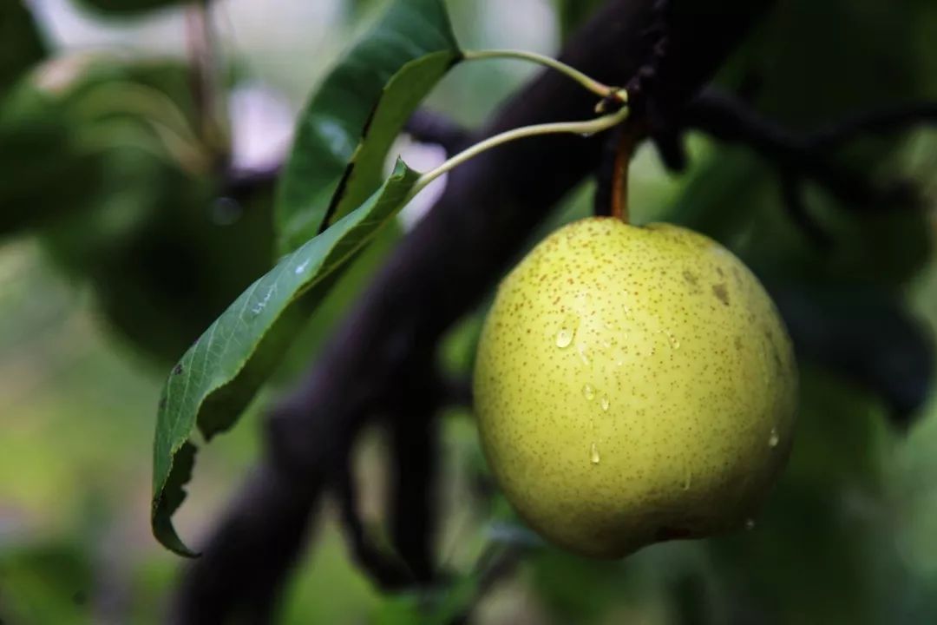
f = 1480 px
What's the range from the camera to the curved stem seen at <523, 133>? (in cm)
33.4 centimetres

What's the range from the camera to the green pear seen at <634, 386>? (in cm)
32.3 centimetres

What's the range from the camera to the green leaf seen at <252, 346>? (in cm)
30.2 centimetres

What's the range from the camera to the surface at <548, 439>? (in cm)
33.0 centimetres

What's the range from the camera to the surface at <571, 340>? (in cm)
33.1 centimetres

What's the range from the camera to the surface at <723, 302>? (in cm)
33.7 centimetres

